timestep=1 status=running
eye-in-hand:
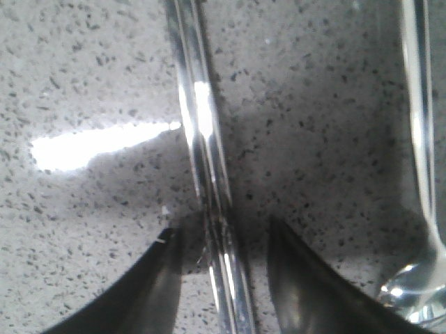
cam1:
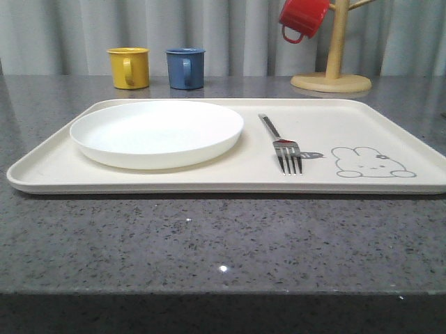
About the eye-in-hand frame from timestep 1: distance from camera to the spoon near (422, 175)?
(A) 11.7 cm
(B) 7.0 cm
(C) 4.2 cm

A

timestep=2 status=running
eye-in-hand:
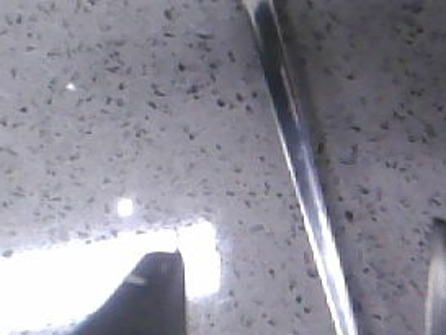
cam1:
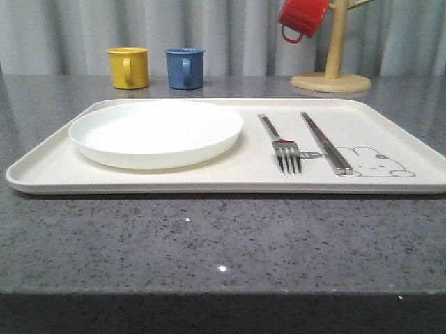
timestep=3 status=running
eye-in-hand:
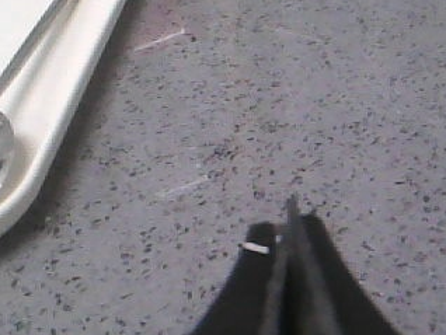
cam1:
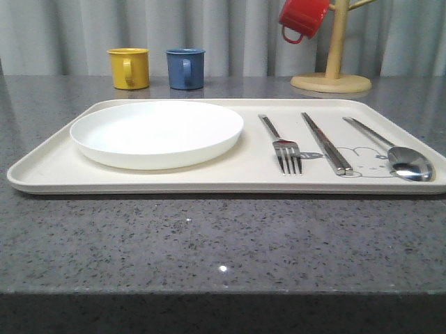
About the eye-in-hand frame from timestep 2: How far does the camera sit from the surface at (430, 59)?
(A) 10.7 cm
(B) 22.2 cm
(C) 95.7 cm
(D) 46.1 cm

B

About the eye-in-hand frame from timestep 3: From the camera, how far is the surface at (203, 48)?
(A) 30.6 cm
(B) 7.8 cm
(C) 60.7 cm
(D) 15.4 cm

A

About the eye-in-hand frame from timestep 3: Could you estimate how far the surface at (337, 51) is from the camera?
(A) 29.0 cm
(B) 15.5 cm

A

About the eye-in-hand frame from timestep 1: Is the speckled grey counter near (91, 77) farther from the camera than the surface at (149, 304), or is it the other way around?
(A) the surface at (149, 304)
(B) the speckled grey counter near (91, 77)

B

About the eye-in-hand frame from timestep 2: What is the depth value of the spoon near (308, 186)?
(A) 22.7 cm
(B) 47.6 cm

A

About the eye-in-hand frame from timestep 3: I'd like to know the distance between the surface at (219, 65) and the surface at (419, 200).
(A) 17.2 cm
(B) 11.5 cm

B

